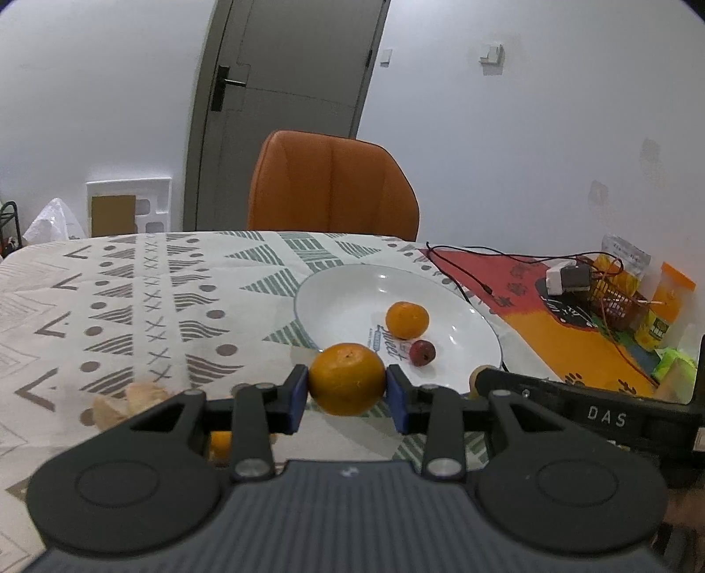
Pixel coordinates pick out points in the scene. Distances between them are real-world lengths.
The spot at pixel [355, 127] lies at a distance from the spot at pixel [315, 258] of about 150.2 centimetres.
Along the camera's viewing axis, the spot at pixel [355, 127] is 166.8 centimetres out.
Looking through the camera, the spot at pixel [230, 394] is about 22.9 centimetres away.
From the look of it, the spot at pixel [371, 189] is 84.1 centimetres from the camera.
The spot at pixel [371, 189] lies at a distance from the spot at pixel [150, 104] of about 119.7 centimetres.
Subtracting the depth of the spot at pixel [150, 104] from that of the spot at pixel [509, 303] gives -62.8 centimetres.
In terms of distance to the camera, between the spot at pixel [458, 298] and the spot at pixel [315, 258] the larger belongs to the spot at pixel [315, 258].
